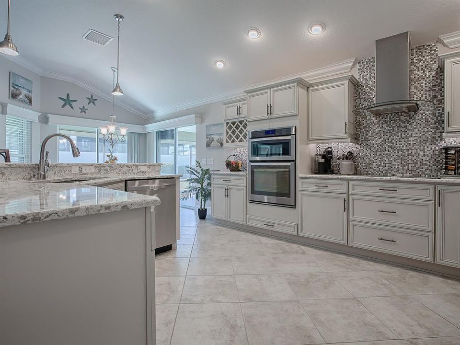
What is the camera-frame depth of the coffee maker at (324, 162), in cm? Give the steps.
Edges: (327, 146), (327, 174)
Real size across the line of sight ≈ 38.3 cm
Size in pixels = 174 − 146 = 28 px
Focal length ≈ 250 px
Depth = focal length × real size / size in pixels = 250 × 38.3 / 28 = 342.0 cm
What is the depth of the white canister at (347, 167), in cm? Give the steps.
Edges: (339, 167), (354, 167)
Real size across the line of sight ≈ 20.7 cm
Size in pixels = 354 − 339 = 15 px
Depth = focal length × real size / size in pixels = 250 × 20.7 / 15 = 345.0 cm
